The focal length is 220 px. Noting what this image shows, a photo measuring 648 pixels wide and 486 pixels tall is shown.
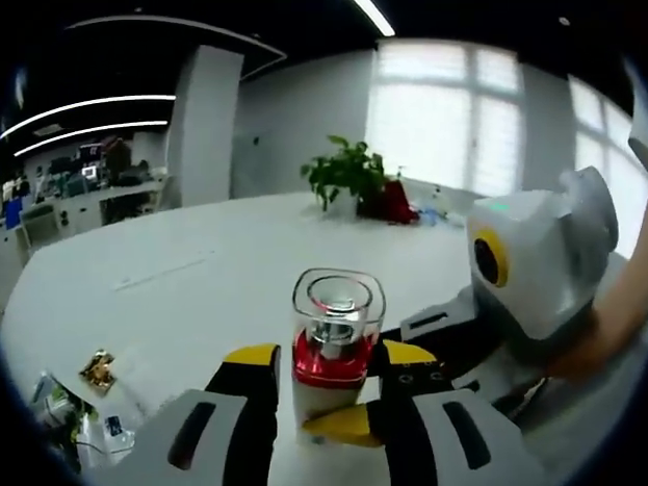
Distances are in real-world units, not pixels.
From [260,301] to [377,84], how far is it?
8.741 feet

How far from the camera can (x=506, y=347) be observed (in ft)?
0.231

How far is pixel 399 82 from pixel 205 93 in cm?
234.0

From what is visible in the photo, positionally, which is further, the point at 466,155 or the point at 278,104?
the point at 278,104

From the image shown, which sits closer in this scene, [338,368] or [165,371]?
[338,368]

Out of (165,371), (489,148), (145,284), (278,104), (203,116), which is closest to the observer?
(165,371)

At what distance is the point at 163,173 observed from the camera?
3.660 m

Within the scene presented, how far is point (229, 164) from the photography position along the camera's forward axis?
108.02 inches

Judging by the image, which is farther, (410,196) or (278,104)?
(278,104)

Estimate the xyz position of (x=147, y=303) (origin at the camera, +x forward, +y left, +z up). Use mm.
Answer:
(277, 302, -102)

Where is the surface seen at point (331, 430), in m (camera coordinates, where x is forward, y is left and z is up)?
(0.084, -0.003, -0.097)

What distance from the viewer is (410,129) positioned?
2011 mm

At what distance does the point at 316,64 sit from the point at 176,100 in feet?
6.590

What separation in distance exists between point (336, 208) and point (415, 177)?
157.7 centimetres

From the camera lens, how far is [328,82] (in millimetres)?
2331

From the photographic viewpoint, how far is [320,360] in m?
0.096

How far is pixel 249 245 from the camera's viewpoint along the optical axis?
562 millimetres

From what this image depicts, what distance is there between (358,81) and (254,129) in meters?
1.855

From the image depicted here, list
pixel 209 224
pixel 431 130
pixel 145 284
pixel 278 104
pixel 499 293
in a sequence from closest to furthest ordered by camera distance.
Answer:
1. pixel 499 293
2. pixel 145 284
3. pixel 209 224
4. pixel 431 130
5. pixel 278 104

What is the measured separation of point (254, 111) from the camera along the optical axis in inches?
120.73

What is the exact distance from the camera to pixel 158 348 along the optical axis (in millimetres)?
205

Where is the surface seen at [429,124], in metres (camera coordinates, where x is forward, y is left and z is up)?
(1.887, -1.092, 1.246)

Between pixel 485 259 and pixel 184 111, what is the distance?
3.019 metres
